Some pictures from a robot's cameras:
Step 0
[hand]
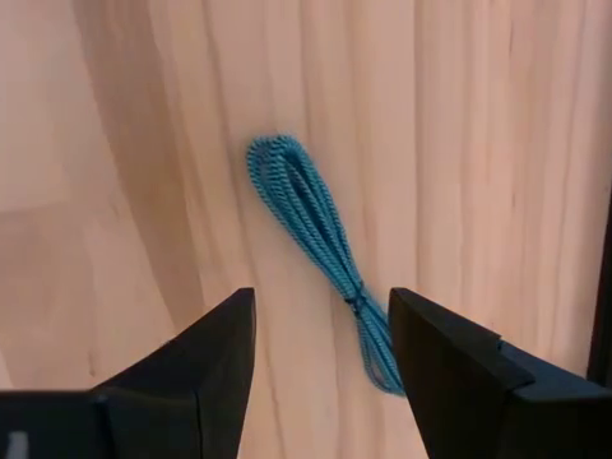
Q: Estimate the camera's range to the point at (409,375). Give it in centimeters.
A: 9.5 centimeters.
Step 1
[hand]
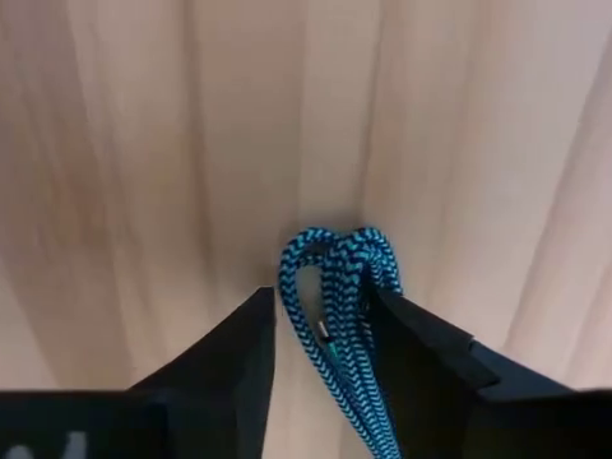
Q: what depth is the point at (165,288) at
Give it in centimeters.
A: 11.3 centimeters.
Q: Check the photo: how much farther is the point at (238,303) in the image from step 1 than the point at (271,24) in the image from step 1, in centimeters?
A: 2.9 centimeters.
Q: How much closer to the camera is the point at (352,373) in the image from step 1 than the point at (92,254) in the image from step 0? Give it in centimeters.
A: 6.6 centimeters.
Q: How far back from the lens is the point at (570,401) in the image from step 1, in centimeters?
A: 4.4 centimeters.
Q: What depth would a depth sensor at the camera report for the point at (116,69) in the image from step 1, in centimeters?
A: 8.8 centimeters.
